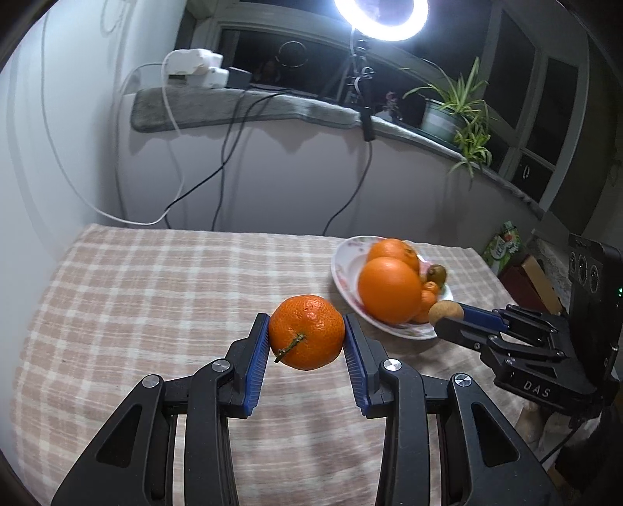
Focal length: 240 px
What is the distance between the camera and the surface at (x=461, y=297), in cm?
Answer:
The depth is 34.9cm.
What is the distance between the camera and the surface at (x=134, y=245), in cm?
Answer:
The depth is 26.0cm.
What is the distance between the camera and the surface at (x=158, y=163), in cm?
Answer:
The depth is 37.4cm.
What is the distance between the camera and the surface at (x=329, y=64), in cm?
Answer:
The depth is 92.3cm.
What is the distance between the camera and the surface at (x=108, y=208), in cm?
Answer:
The depth is 34.4cm.
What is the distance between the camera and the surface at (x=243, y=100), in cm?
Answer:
The depth is 34.1cm.
